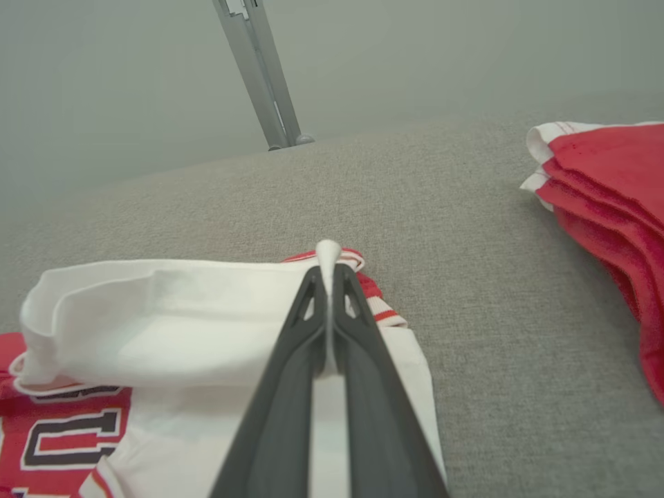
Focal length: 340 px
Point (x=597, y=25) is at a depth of 52.2 cm.
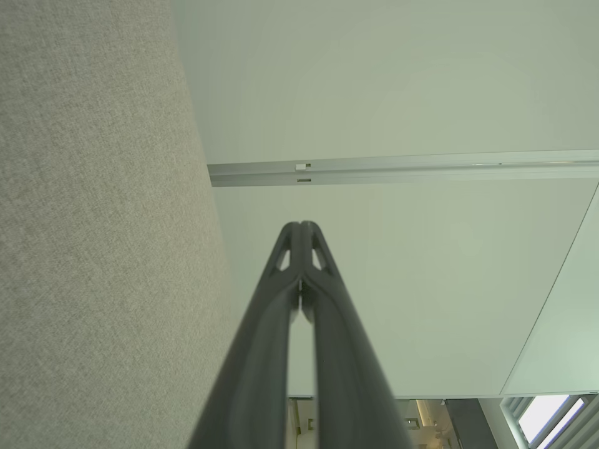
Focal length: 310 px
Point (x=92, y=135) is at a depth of 19.0 cm.
